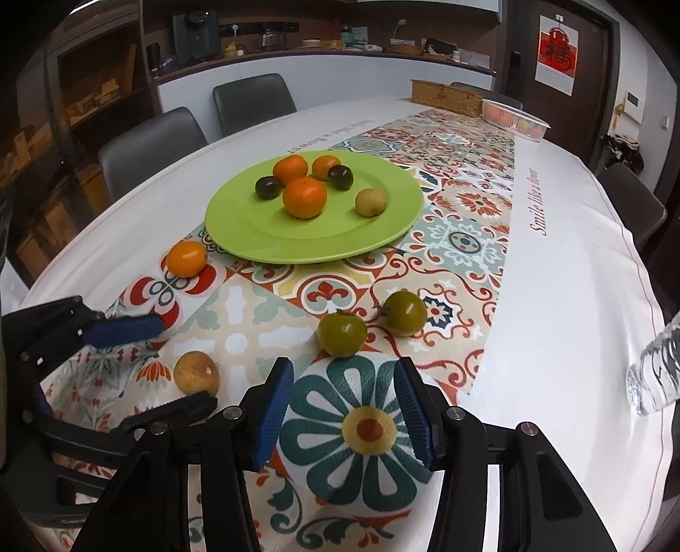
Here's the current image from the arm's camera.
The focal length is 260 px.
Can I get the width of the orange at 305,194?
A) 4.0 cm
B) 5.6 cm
A) 4.0 cm
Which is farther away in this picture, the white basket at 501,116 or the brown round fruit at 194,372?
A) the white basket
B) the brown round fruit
A) the white basket
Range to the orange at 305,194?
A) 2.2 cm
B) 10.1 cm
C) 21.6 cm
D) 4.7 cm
C) 21.6 cm
